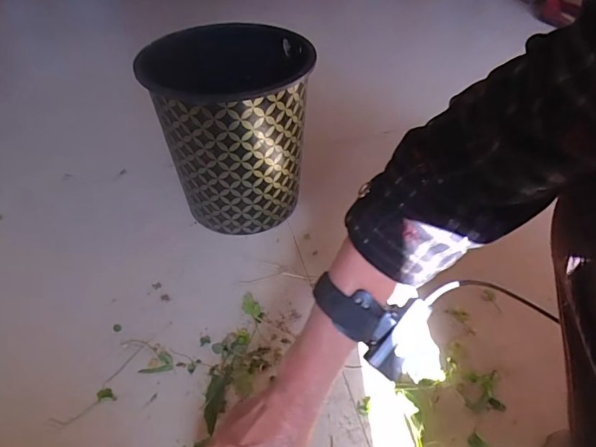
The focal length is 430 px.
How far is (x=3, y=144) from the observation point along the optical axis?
127.4 centimetres

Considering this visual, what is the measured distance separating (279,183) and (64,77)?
1137mm

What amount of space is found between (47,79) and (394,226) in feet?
4.707

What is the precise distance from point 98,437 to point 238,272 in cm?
25.1

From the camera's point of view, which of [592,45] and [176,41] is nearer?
[592,45]

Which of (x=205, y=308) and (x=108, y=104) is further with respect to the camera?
(x=108, y=104)

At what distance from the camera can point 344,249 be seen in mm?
347

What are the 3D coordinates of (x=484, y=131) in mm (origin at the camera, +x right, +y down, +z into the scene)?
(109, -54, 252)

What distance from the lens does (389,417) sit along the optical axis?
448 millimetres

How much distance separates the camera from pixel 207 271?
0.611 m

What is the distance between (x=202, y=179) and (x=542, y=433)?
0.485 meters

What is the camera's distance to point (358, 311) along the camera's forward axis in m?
0.325

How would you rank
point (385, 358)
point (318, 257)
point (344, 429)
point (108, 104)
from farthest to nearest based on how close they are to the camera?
point (108, 104) > point (318, 257) > point (344, 429) > point (385, 358)

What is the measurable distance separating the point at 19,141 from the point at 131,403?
116.2 cm

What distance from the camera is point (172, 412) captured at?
46.5 centimetres

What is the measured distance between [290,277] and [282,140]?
7.23 inches

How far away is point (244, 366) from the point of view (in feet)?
1.646

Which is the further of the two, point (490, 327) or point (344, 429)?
point (490, 327)

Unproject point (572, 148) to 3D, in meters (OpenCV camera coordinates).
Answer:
(0.125, -0.034, 0.197)

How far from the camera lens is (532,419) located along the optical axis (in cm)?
45.1

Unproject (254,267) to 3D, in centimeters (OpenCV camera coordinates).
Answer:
(-6.1, 6.2, 60.9)

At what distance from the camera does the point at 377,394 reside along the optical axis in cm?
46.7

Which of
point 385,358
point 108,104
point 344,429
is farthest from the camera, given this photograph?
point 108,104
